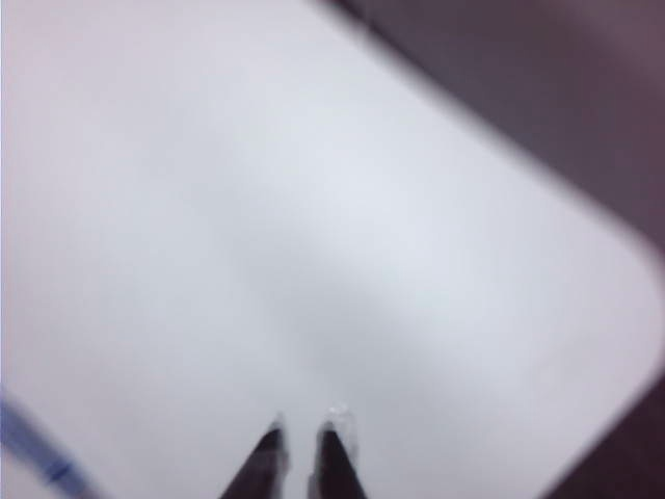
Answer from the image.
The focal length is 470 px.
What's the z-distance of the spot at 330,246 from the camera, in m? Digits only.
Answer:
0.256
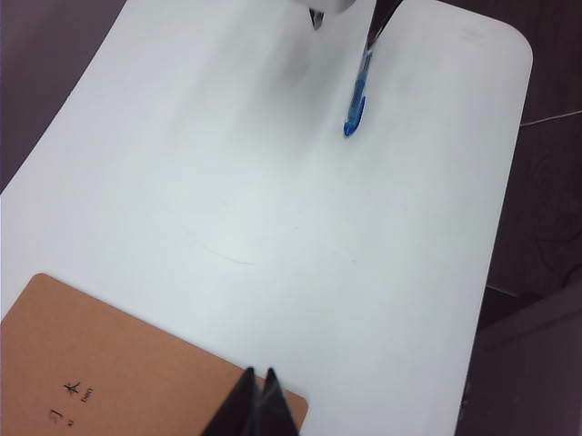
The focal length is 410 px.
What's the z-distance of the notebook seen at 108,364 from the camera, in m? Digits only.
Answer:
0.330
